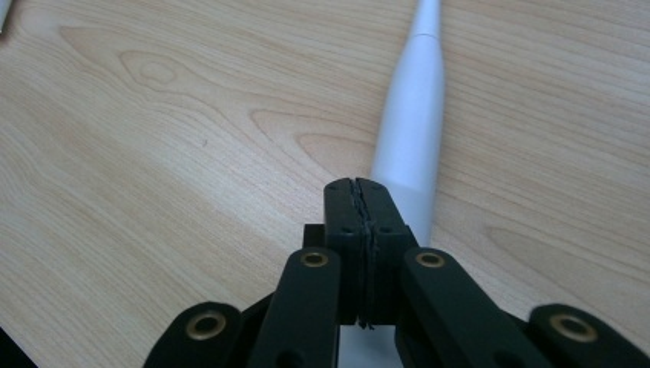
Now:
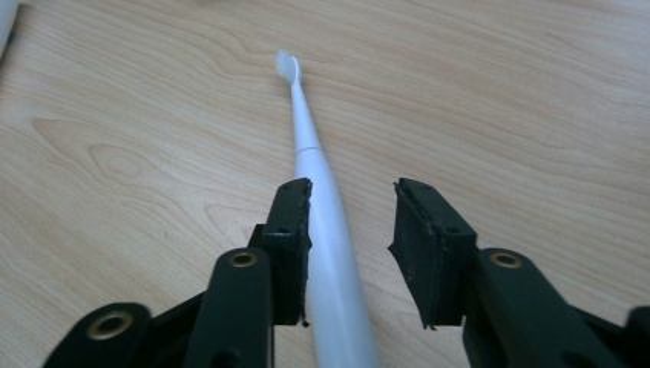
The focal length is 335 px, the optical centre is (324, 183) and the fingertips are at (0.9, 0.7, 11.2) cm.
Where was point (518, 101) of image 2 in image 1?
out of view
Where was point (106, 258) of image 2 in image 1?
[141, 166]
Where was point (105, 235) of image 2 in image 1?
[138, 142]
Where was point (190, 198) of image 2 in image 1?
[233, 104]
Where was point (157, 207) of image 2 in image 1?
[195, 114]
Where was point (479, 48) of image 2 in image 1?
out of view
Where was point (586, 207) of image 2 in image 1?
out of view
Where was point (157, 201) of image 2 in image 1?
[195, 107]
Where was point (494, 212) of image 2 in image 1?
[606, 115]
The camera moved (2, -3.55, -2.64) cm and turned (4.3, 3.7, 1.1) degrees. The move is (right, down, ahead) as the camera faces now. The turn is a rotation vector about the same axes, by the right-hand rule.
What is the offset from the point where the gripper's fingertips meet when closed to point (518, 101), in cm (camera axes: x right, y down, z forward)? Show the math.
Match in image 1: out of view, so can't triangulate
Depth: about 21.0 cm
Right of the camera: about 12.3 cm
Down from the camera: about -5.2 cm
Offset = (right, down, depth) - fingertips = (12.3, -5.2, 21.0) - (0.9, 0.7, 11.2) = (11.4, -5.9, 9.8) cm
Between the fingers? no
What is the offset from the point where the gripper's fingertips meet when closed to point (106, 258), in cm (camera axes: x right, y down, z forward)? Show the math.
Match in image 1: (141, 166)
Lens distortion: small
Corrected for the turn = (141, 166) rotated by (-4.3, -3.7, -1.1) degrees = (112, 195)
Disparity in y = 195 - 258 = -63 px
Pixels from centre = 195 - 183 = 12 px
Depth = (focal length * move down - pixels from centre * move ahead) / disparity = (335 * (-3.55) - 12 * (-2.64)) / (-63) = (-1189.25 - (-31.68)) / (-63) = -1157.57 / (-63) = 18.4 cm
Right of the camera = (x - centre x) * depth / focal length = (106 - 324) * 18.4 / 335 = -12.0 cm
Down from the camera = (y - centre y) * depth / focal length = (258 - 183) * 18.4 / 335 = 4.1 cm
Offset = (right, down, depth) - fingertips = (-12.0, 4.1, 18.4) - (0.9, 0.7, 11.2) = (-12.9, 3.4, 7.2) cm
Between the fingers? no
